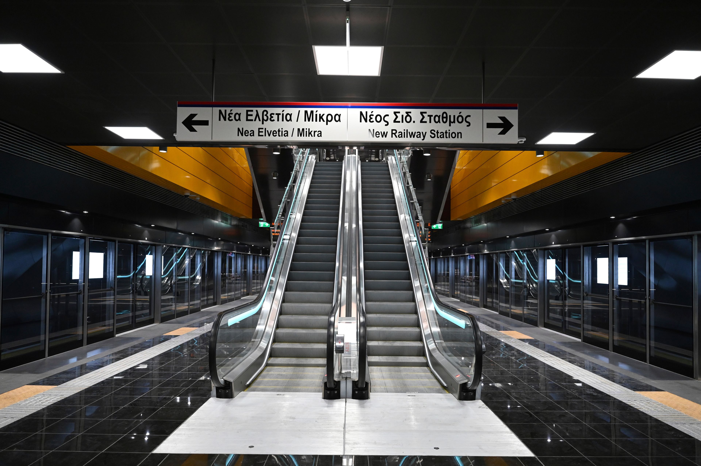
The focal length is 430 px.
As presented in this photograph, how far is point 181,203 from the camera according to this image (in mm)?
12148

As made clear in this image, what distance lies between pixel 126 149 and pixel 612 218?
10.1 m

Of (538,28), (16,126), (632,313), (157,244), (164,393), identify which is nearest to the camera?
(538,28)

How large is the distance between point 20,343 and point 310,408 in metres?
5.55

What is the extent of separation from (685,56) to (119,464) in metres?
6.37

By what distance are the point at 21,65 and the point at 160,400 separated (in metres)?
4.01

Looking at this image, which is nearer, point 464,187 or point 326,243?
point 326,243

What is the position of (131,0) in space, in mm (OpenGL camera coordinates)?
(-1772, 1885, -3469)

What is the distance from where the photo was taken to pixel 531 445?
3.92 metres

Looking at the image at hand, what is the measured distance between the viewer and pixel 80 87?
5.11 meters

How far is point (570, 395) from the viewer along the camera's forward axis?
5.50 metres

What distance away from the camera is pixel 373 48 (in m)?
4.36

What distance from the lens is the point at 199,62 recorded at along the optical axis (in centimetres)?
457

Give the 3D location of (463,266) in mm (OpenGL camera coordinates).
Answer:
(5021, -1504, -19109)

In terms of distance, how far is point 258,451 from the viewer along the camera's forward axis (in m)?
3.67

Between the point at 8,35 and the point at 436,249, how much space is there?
2013 centimetres

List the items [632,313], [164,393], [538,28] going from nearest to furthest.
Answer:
[538,28]
[164,393]
[632,313]

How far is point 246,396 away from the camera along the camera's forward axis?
506cm

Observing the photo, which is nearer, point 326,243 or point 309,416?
point 309,416

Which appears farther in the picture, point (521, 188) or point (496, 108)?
point (521, 188)

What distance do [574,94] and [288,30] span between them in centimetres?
353

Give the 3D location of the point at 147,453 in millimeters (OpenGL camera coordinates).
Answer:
(-1745, -1898, -3686)

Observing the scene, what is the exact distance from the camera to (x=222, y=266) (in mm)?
16641
